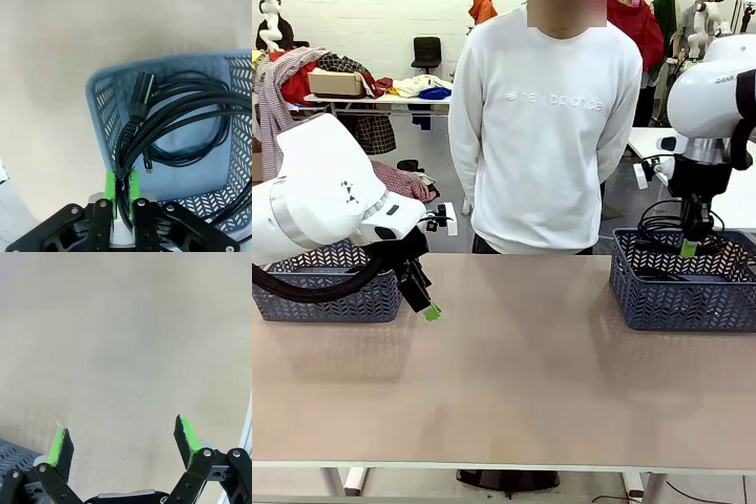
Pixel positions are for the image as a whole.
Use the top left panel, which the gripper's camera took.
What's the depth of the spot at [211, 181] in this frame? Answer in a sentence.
That's 37.1 cm.
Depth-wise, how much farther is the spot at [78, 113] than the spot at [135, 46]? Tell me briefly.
4.5 cm behind.
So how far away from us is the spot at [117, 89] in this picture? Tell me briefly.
Estimated at 30.3 cm.
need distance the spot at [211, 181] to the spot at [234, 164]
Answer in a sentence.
My estimate is 6.9 cm.
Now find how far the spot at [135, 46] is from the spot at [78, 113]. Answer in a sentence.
I get 15.0 cm.
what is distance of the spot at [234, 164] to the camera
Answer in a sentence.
It's 32.8 cm away.
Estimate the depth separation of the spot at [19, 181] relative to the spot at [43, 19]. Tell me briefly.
By about 13.0 cm.
